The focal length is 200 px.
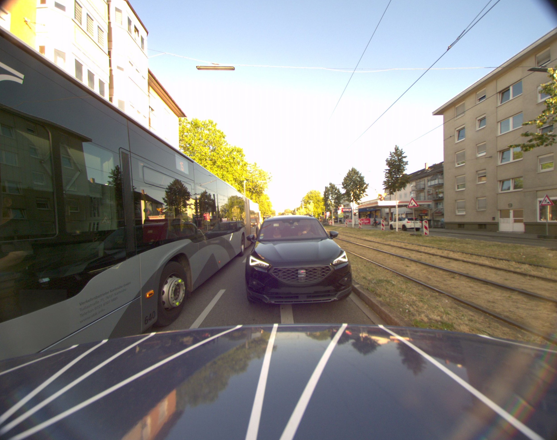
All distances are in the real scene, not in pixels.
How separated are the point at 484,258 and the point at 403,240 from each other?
235 inches

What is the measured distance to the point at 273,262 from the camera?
3304 mm

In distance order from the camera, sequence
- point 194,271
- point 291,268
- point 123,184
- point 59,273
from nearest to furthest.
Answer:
1. point 59,273
2. point 123,184
3. point 291,268
4. point 194,271

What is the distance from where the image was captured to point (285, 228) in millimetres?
4668

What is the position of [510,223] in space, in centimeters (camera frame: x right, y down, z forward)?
(2051, 36, 1831)

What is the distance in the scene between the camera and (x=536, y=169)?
16.4m

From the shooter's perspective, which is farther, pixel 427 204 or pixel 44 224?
pixel 427 204

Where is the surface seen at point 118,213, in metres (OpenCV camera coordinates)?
(-1.67, -0.06, 2.11)

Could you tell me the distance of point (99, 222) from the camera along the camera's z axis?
184cm

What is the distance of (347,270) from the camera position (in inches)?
131

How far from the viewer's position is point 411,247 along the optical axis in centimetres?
1117

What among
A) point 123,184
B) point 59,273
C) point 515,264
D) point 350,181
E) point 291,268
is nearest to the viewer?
point 59,273

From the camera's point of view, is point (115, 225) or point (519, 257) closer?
point (115, 225)

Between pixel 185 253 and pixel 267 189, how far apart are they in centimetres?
4636

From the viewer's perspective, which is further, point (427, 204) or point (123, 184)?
point (427, 204)

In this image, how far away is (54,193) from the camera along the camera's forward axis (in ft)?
5.14

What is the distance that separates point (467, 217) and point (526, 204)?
5.27 m

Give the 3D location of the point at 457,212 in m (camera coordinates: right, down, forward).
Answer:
(20.31, -0.80, 23.41)

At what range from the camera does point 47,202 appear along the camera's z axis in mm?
1507

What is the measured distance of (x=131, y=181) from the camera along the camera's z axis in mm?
2305

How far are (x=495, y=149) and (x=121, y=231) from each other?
28597mm

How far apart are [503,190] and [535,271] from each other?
19.6 metres

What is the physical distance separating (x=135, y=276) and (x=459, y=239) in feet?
61.5
